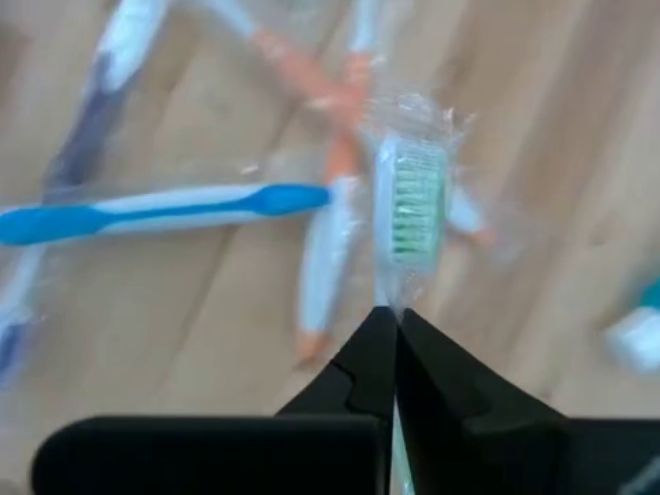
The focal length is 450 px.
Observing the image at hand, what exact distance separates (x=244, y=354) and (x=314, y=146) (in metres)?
0.085

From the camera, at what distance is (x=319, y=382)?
6.8 centimetres

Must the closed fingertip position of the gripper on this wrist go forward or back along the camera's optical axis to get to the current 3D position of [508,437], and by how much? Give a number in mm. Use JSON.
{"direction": "back", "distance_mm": 64}

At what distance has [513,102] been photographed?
182 mm

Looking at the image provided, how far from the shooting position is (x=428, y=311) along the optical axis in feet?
0.591

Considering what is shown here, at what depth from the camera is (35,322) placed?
0.167 m

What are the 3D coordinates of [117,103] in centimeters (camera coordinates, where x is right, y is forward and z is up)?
(-7.8, 16.7, 5.3)

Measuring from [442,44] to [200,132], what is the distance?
0.103m

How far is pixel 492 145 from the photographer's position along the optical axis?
0.595 ft

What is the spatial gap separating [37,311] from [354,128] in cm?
13.7

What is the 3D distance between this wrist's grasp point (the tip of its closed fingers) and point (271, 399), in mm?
87

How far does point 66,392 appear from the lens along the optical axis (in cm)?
16.9

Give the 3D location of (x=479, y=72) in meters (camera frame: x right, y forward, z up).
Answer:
(0.062, 0.181, 0.072)

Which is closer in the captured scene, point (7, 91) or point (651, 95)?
point (7, 91)

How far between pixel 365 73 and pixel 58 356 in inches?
6.25

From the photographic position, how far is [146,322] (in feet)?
0.561

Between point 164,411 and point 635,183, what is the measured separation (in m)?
0.217

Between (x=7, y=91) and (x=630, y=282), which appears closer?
(x=7, y=91)

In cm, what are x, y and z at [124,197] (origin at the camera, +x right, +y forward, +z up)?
(-7.6, 16.8, 1.9)

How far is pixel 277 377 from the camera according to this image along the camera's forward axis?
176 millimetres

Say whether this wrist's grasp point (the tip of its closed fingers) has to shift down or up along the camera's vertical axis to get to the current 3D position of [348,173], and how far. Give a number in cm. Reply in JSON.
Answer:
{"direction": "up", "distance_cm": 4.8}

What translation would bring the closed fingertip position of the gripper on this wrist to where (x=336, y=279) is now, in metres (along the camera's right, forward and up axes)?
(-0.013, 0.068, 0.006)

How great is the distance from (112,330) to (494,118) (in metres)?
0.172

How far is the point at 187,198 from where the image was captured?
0.161 m
